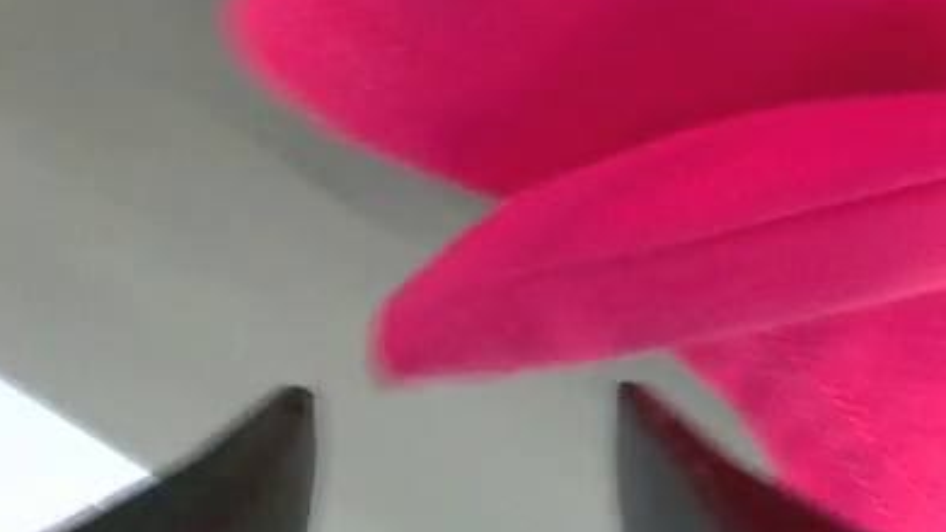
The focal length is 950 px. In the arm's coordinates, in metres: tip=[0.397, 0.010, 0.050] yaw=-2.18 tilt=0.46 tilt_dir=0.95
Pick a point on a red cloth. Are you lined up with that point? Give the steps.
Red cloth: pixel (811, 10)
Where the gripper would land: (541, 271)
Error right in the image ~ 0.031 m
Error up in the image ~ 0.067 m
Image right, in the arm's axes = (cos(yaw), sin(yaw)) = (cos(-2.18), sin(-2.18)) = (-0.572, -0.820)
Image up, in the arm's axes = (-sin(yaw), cos(yaw)) = (0.820, -0.572)
Move = error right * image right + error up * image up = 0.031 * (-0.572, -0.820) + 0.067 * (0.820, -0.572) = (0.037, -0.064) m
Target = tip + move = (0.397, 0.010) + (0.037, -0.064) = (0.434, -0.054) m
Length of the move = sqrt(0.037**2 + (-0.064)**2) = 0.074 m
Lined up (within 0.02 m)? 0.074 >= 0.02, so no
